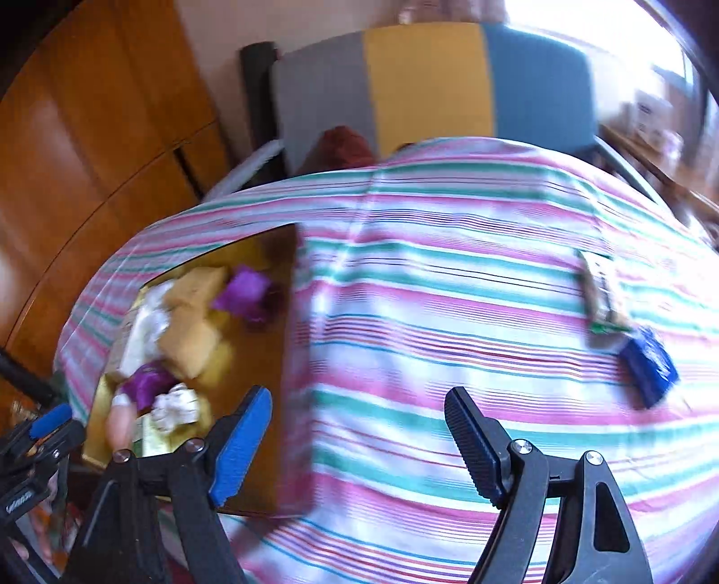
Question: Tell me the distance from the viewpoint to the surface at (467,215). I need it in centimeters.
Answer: 32 centimetres.

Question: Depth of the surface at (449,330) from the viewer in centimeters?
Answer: 23 centimetres.

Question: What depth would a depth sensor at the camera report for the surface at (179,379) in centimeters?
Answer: 25 centimetres.

